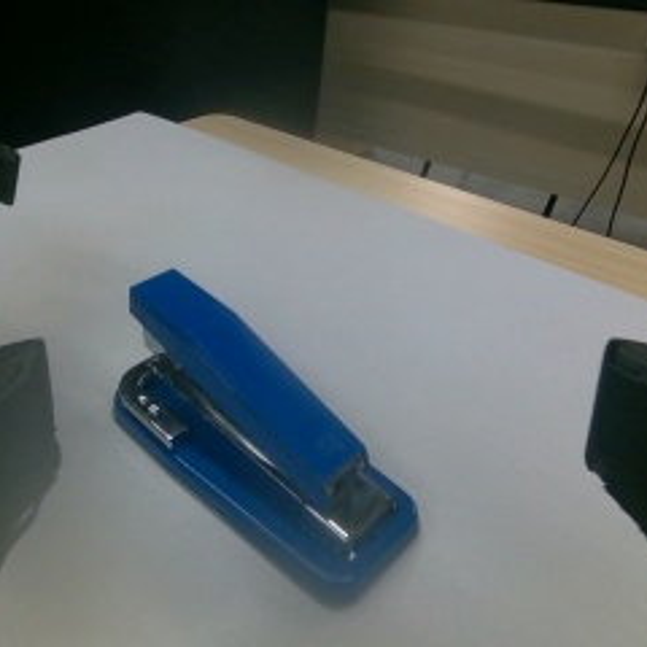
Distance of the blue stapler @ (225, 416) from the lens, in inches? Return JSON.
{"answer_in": 8.7}

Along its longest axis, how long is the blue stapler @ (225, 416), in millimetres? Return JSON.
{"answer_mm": 121}

